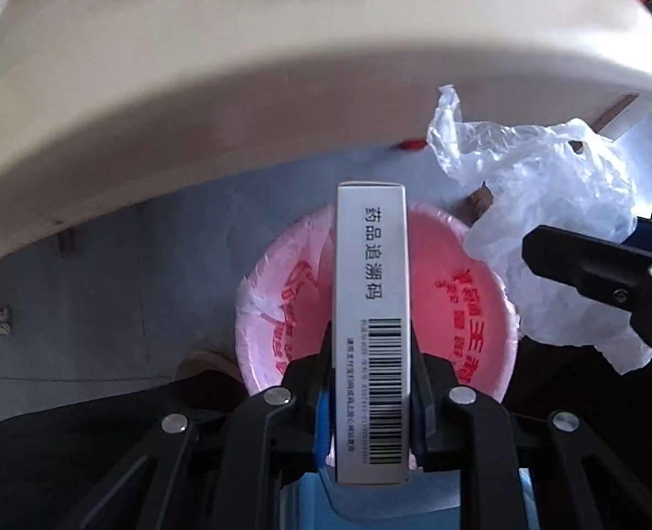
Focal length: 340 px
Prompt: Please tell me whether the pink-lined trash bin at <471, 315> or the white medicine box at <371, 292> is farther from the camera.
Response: The pink-lined trash bin

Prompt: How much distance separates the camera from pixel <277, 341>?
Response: Approximately 383 mm

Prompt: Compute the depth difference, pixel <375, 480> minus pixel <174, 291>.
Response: Approximately -506 mm

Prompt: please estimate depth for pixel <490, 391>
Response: Approximately 277 mm

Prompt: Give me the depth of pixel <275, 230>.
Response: Approximately 602 mm

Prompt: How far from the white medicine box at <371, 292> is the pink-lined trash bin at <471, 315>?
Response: Approximately 306 mm

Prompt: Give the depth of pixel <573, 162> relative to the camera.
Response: Approximately 85 mm

